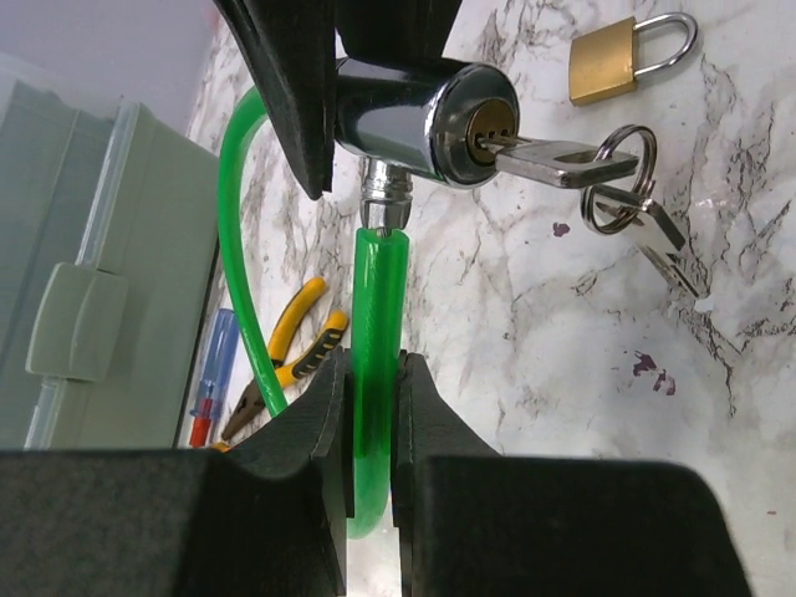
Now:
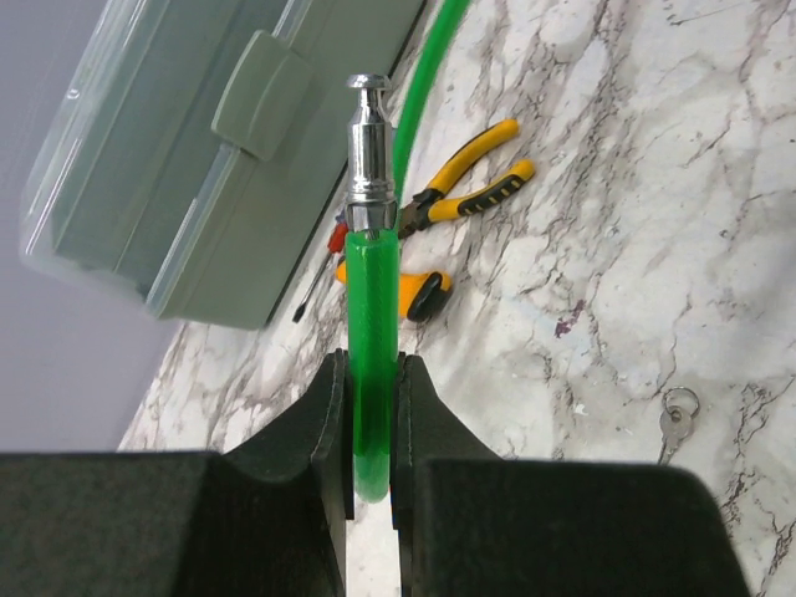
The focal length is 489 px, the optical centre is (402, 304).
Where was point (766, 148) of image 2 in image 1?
[511, 253]
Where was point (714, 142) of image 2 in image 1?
[474, 257]
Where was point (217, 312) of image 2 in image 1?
hidden
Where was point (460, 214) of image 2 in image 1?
[297, 377]
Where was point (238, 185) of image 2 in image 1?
[74, 415]
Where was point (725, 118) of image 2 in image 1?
[475, 235]
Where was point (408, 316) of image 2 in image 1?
hidden
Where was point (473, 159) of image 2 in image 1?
[298, 320]
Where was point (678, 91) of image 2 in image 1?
[436, 220]
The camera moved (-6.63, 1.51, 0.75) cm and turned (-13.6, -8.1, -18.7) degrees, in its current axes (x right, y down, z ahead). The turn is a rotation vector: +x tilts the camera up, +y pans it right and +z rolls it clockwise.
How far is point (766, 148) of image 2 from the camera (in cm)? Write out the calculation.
In image 1: (511, 253)
Lens distortion: small
Corrected for the turn = (511, 253) rotated by (13.6, 8.1, 18.7) degrees = (624, 181)
Parallax in x = 624 - 766 = -142 px
Pixels from centre = 624 - 402 = 222 px
Depth = (focal length * move right - pixels from centre * move ahead) / parallax = (489 * (-6.63) - 222 * 0.75) / (-142) = (-3242.07 - 166.5) / (-142) = -3408.57 / (-142) = 24.0 cm
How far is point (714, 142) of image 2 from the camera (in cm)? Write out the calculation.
In image 1: (474, 257)
Lens distortion: small
Corrected for the turn = (474, 257) rotated by (13.6, 8.1, 18.7) degrees = (583, 173)
Parallax in x = 583 - 714 = -131 px
Pixels from centre = 583 - 402 = 181 px
Depth = (focal length * move right - pixels from centre * move ahead) / parallax = (489 * (-6.63) - 181 * 0.75) / (-131) = (-3242.07 - 135.75) / (-131) = -3377.82 / (-131) = 25.8 cm
